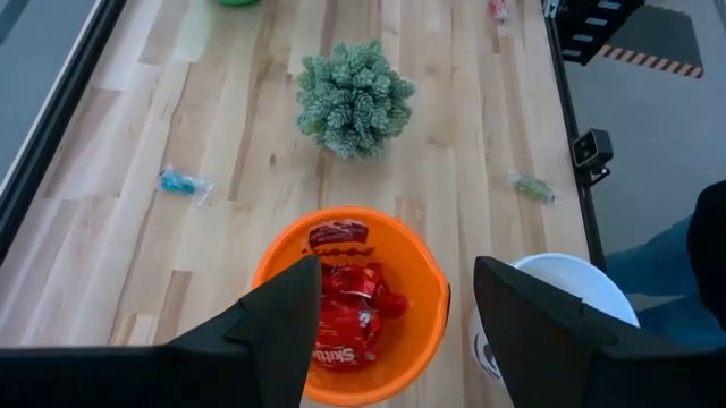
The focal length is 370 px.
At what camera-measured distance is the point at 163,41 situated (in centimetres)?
56.0

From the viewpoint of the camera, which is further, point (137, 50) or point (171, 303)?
point (137, 50)

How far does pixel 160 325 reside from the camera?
40.6 centimetres

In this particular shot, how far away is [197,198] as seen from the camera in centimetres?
46.8

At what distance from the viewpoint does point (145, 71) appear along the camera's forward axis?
0.534 metres

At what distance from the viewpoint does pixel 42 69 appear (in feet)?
4.798

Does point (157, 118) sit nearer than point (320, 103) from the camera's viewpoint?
No

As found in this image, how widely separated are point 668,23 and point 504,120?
2341 millimetres

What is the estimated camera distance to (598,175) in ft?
1.761

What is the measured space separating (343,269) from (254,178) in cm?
19.1

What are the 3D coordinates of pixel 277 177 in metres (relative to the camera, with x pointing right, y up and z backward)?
(-0.119, 0.040, -0.494)

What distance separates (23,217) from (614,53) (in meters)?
2.465

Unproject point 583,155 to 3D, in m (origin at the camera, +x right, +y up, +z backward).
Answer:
(0.319, 0.076, -0.535)

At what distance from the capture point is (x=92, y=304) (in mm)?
406

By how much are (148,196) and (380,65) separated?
33.1 cm

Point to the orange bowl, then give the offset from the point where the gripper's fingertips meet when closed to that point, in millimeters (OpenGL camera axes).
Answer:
(353,306), offset (-23, -80, -257)

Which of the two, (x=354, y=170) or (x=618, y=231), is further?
(x=618, y=231)

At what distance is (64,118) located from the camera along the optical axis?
484mm
